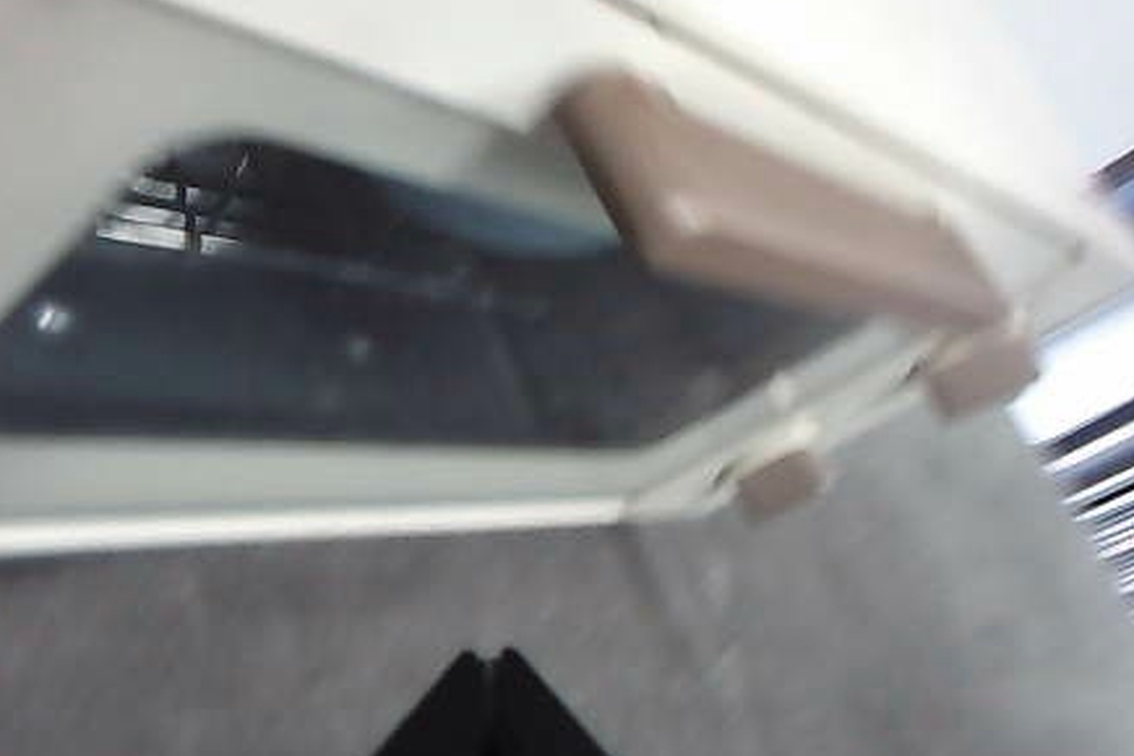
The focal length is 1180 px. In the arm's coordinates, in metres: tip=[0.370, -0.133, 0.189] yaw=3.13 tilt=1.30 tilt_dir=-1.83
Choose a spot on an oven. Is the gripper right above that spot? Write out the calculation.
Oven: pixel (288, 29)
Spot straight below the gripper: below the image
Gap right in the image: about -0.049 m
Gap up in the image: about 0.053 m
Image right, in the arm's axes = (cos(yaw), sin(yaw)) = (cos(3.13), sin(3.13)) = (-1.000, 0.012)
Image up, in the arm's axes = (-sin(yaw), cos(yaw)) = (-0.012, -1.000)
Move = gap right * image right + gap up * image up = -0.049 * (-1.000, 0.012) + 0.053 * (-0.012, -1.000) = (0.048, -0.054) m
New position = tip + move = (0.370, -0.133) + (0.048, -0.054) = (0.418, -0.187) m
Distance to move = sqrt(0.048^2 + (-0.054)^2) = 0.072 m
Lined up (within 0.02 m)? 0.072 >= 0.02, so no
